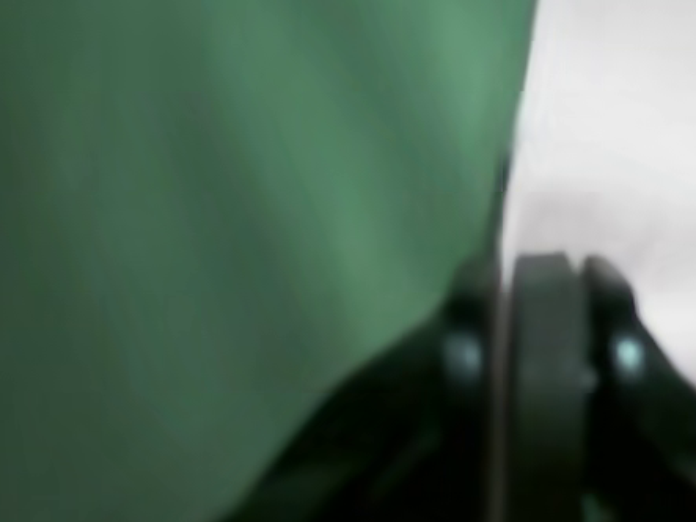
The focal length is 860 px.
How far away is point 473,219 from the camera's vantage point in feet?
0.561

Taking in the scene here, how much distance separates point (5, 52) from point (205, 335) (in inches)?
3.18

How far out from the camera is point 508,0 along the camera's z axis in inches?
7.24

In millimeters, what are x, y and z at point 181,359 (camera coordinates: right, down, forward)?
(-32, 20, 178)

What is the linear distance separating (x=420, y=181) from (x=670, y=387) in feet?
0.309

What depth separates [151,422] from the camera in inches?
6.92

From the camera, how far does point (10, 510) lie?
0.582 ft

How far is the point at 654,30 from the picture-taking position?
0.173 metres

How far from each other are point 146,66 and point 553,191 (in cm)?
9.2

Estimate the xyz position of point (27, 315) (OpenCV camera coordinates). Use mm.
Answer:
(-63, 12, 190)

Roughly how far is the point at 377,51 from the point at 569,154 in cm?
4.7

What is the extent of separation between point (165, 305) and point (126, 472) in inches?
1.33

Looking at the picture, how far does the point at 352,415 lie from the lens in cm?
8.8

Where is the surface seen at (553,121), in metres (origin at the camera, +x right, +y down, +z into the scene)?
(0.042, -0.028, 0.173)

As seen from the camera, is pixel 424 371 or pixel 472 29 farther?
pixel 472 29

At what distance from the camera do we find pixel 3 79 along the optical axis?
20.8 cm

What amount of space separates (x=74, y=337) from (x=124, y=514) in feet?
0.124

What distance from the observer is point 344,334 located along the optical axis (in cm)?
17.1

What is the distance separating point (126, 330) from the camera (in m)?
0.183
